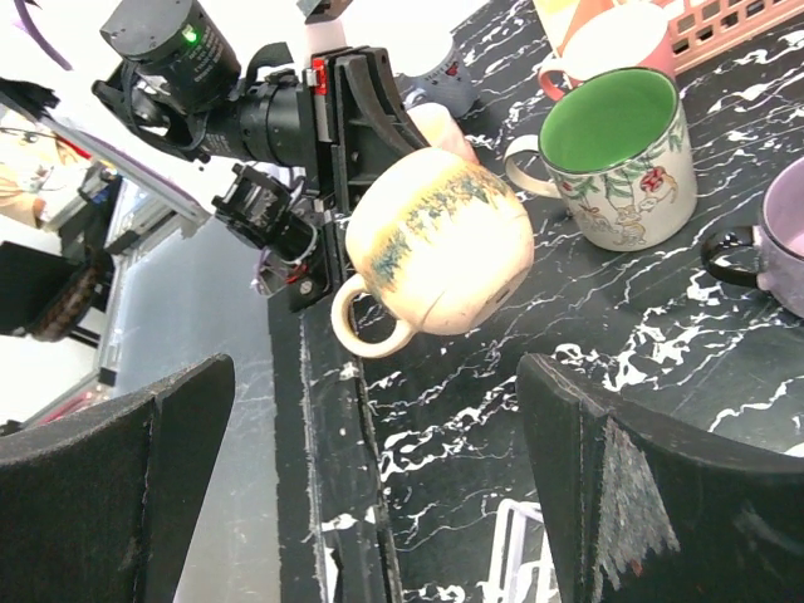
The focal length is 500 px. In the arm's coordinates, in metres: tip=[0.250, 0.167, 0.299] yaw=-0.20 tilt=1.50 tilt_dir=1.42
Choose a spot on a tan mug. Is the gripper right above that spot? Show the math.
Tan mug: pixel (440, 233)
Where the gripper would land: (600, 518)
Offset right in the image ≈ -0.004 m
Offset up in the image ≈ 0.100 m
Image right, in the arm's axes = (cos(yaw), sin(yaw)) = (cos(-0.20), sin(-0.20)) = (0.980, -0.199)
Image up, in the arm's axes = (-sin(yaw), cos(yaw)) = (0.199, 0.980)
Move = offset right * image right + offset up * image up = -0.004 * (0.980, -0.199) + 0.100 * (0.199, 0.980) = (0.016, 0.099) m
Goal = tip + move = (0.250, 0.167) + (0.016, 0.099) = (0.266, 0.266) m
Distance to move = sqrt(0.016^2 + 0.099^2) = 0.100 m
Lined up (within 0.02 m)? 0.100 >= 0.02, so no
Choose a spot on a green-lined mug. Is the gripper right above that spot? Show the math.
Green-lined mug: pixel (612, 145)
Where the gripper would land: (600, 518)
Offset right in the image ≈ 0.090 m
Offset up in the image ≈ 0.286 m
Image right, in the arm's axes = (cos(yaw), sin(yaw)) = (cos(-0.20), sin(-0.20)) = (0.980, -0.199)
Image up, in the arm's axes = (-sin(yaw), cos(yaw)) = (0.199, 0.980)
Move = offset right * image right + offset up * image up = 0.090 * (0.980, -0.199) + 0.286 * (0.199, 0.980) = (0.145, 0.262) m
Goal = tip + move = (0.250, 0.167) + (0.145, 0.262) = (0.395, 0.429) m
Distance to move = sqrt(0.145^2 + 0.262^2) = 0.299 m
Lined up (within 0.02 m)? 0.299 >= 0.02, so no
